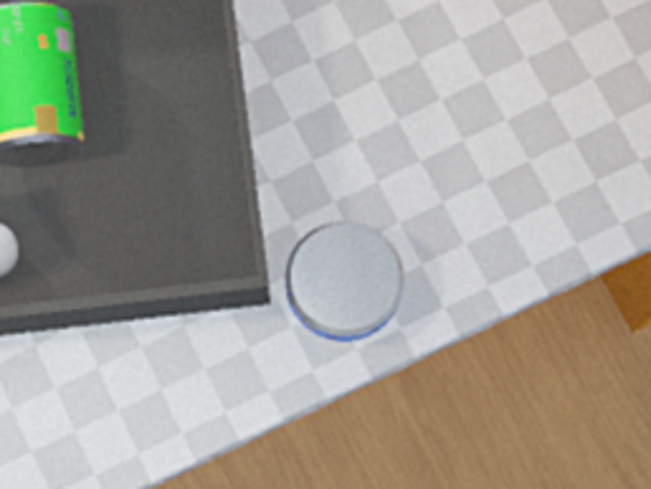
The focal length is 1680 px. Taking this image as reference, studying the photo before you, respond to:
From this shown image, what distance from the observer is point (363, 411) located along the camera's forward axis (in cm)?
194.9

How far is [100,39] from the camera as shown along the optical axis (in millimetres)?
1292

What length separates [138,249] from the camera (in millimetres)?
1258

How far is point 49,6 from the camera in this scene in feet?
4.032

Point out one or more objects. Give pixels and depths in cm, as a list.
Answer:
- can [29, 84]: 120.7 cm

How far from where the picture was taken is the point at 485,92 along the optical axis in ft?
4.242

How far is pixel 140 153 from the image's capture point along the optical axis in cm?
127.4

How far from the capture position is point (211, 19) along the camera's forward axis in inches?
51.09
